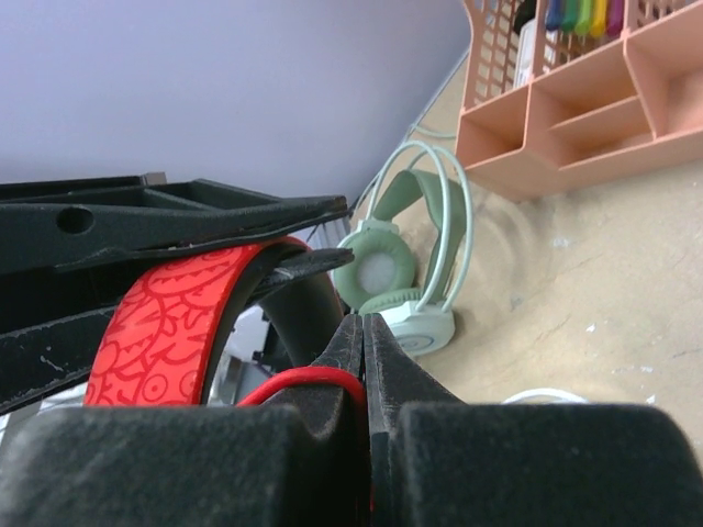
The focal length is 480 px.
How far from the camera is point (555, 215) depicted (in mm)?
447

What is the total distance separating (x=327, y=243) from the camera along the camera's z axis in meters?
0.820

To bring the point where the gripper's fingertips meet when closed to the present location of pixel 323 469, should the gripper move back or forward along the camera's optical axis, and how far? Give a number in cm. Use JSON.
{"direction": "back", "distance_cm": 10.1}

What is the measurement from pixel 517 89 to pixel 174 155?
0.510 m

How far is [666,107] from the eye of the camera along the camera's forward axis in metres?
0.348

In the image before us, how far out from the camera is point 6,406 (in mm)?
137

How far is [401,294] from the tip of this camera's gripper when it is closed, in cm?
32.7

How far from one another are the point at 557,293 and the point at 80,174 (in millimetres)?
667

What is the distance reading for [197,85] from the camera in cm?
65.4

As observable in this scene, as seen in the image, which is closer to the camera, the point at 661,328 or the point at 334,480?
the point at 334,480

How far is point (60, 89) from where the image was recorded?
2.046 feet

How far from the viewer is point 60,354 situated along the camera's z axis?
0.144 m

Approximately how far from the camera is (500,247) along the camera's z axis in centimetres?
49.4

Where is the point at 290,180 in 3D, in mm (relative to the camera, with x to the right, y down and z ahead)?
(-99, -136, 790)

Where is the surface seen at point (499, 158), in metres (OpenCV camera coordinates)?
(0.127, -0.090, 0.405)

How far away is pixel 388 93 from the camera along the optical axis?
2.352ft

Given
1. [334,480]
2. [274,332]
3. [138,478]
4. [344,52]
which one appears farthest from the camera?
[344,52]

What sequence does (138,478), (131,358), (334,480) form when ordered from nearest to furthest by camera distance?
1. (138,478)
2. (334,480)
3. (131,358)

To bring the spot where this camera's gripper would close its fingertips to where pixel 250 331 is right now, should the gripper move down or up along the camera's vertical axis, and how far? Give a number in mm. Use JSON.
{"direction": "down", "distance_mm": 60}

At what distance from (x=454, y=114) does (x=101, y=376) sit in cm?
58.9

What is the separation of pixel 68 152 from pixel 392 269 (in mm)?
488

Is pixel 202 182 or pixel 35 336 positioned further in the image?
pixel 202 182

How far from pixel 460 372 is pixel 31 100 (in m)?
0.632

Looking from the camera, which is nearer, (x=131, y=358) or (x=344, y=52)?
(x=131, y=358)

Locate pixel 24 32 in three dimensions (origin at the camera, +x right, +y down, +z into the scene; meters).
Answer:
(-0.384, -0.272, 0.574)

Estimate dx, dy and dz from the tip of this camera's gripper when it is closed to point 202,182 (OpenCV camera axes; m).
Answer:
(-0.065, -0.051, 0.049)

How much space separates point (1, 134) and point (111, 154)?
0.131 metres
